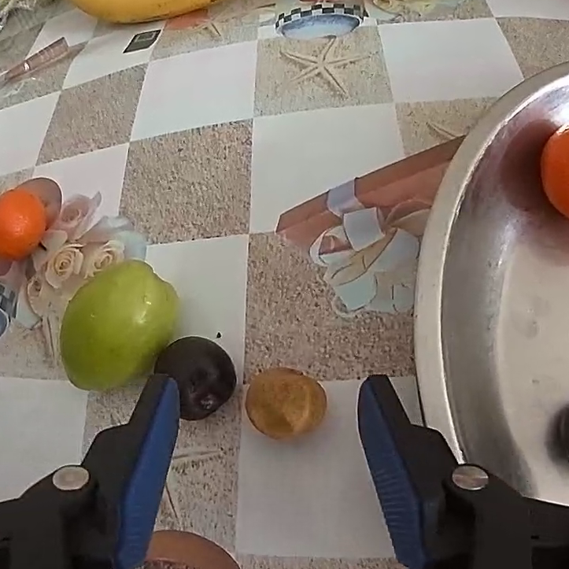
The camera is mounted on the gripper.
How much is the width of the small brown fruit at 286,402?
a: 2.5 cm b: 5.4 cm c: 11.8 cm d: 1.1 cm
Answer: a
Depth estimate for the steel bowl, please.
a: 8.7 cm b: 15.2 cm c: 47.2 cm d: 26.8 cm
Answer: b
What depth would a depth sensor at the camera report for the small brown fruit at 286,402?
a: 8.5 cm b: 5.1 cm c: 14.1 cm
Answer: c
